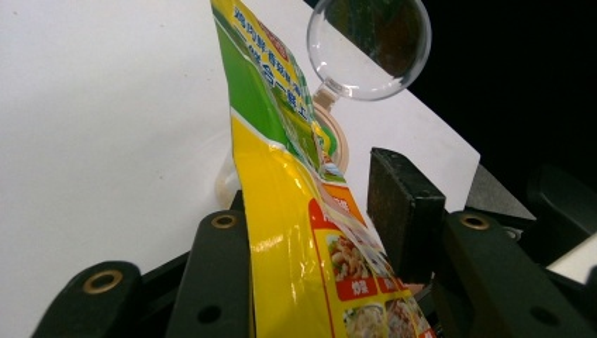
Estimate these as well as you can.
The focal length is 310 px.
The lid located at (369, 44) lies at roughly 209 mm from the camera.
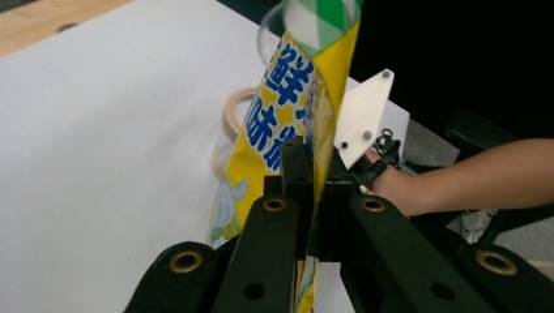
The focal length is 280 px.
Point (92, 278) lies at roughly 238 mm from the camera.
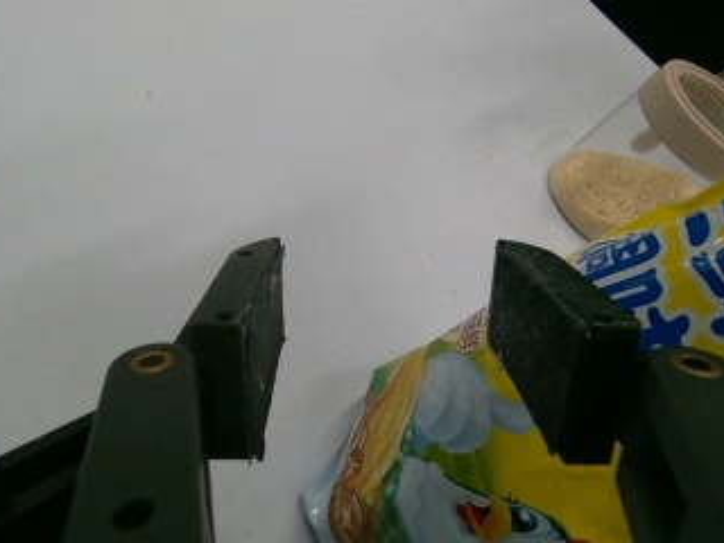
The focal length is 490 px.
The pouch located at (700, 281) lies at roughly 101 mm from the camera.
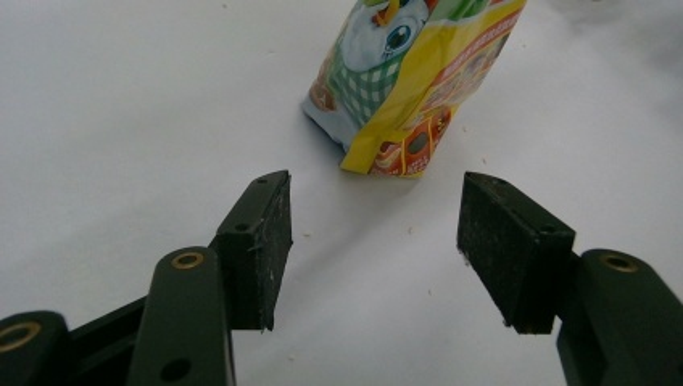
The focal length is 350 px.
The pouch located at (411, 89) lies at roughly 97 mm from the camera.
